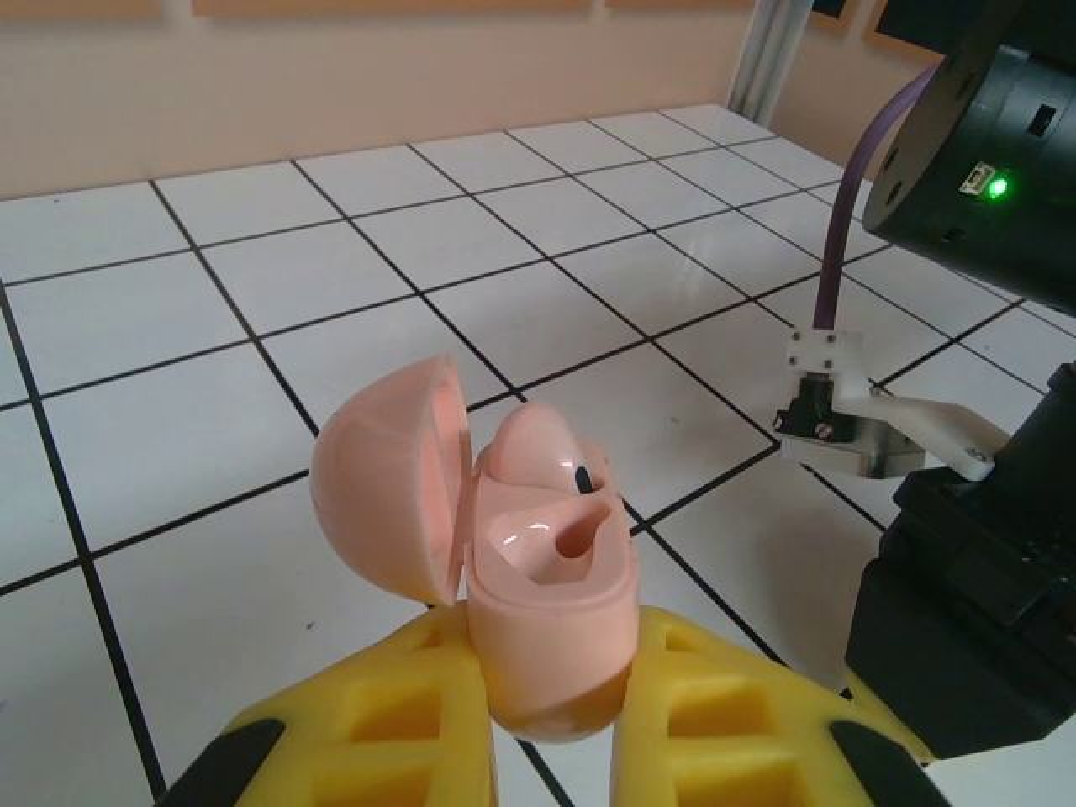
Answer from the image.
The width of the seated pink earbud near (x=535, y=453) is 12 millimetres.
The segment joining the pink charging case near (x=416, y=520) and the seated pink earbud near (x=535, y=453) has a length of 21 millimetres.
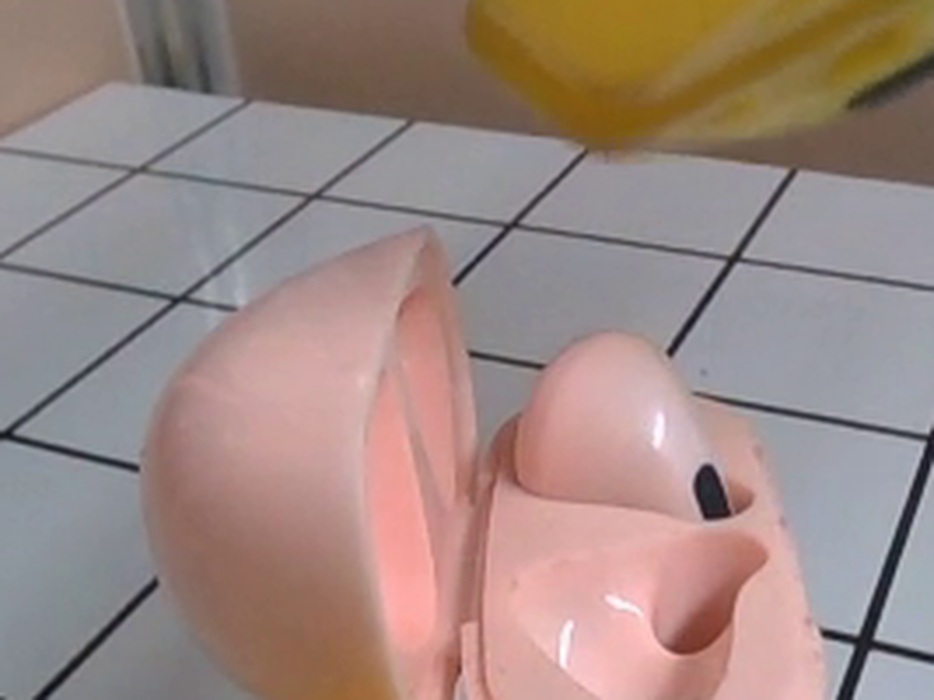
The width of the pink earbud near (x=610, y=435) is 12 millimetres.
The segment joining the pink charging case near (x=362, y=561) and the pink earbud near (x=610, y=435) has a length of 28 millimetres.
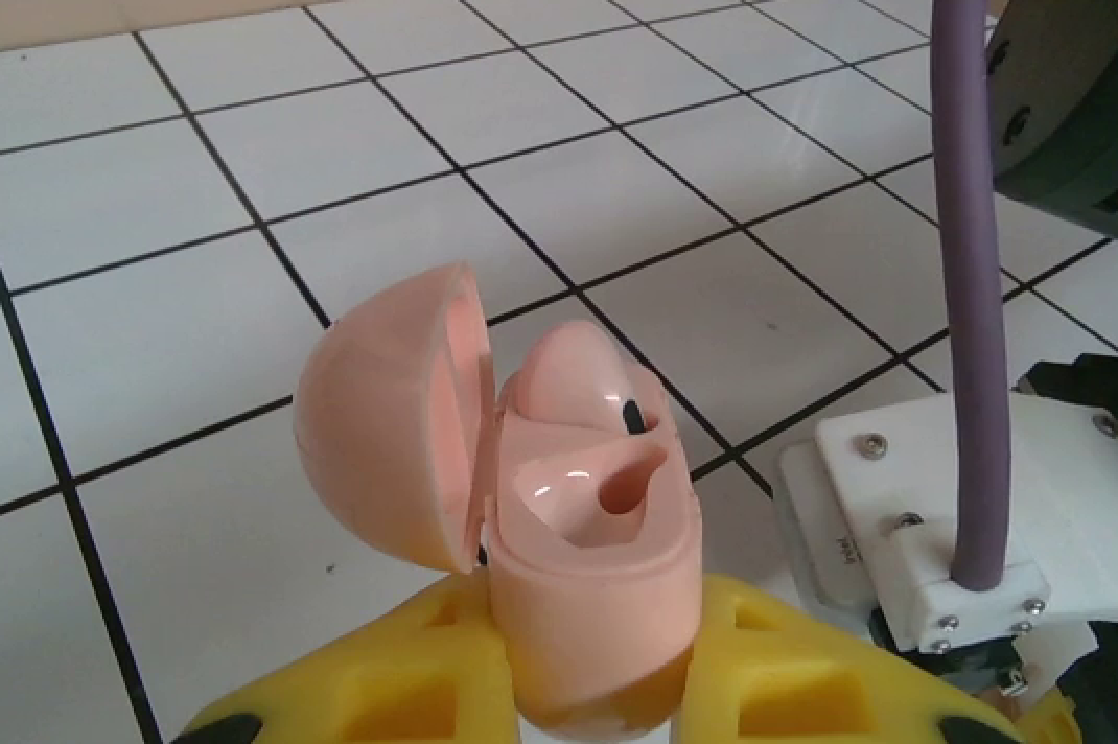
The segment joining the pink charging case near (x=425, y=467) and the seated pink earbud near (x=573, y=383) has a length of 24 millimetres.
